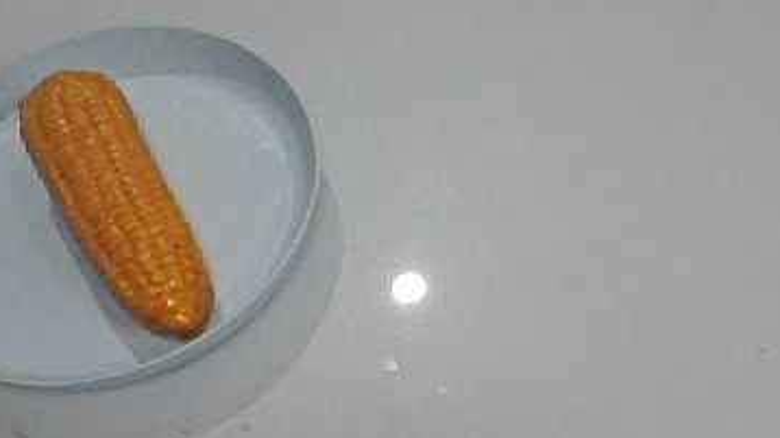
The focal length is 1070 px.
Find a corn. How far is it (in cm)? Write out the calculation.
Position in the image: (81, 134)
Opposite edges: (73, 229), (164, 183)
Size in pixels = sqrt((164 - 73)^2 + (229 - 183)^2) = 102 px
True size ≈ 3.9 cm
Depth = focal length * true size / size in pixels = 1070 * 3.9 / 102 = 40.9 cm
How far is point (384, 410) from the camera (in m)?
0.408
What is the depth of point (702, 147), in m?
0.455
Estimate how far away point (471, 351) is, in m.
0.417
